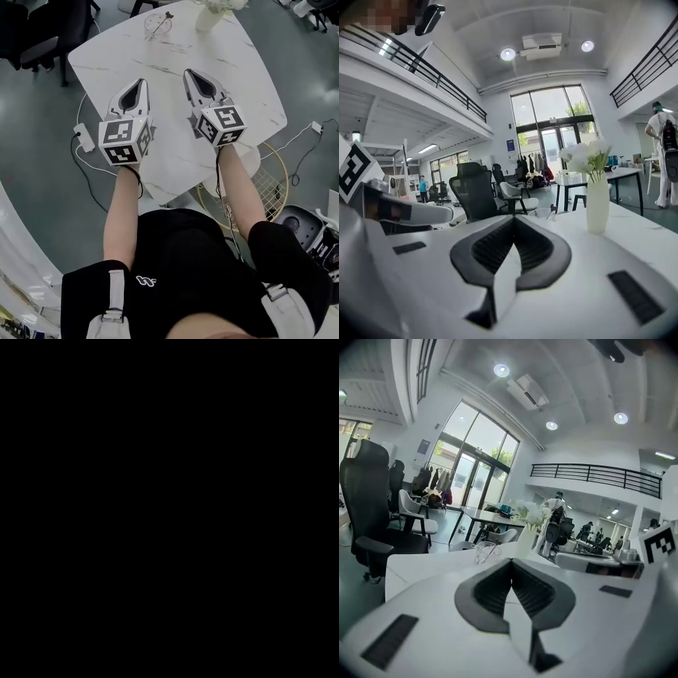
- camera depth of point x=430, y=196: 435 cm.
- further back: point x=471, y=124 or point x=509, y=137: Point x=509, y=137.
- d(point x=488, y=159, point x=509, y=137): 122 cm.
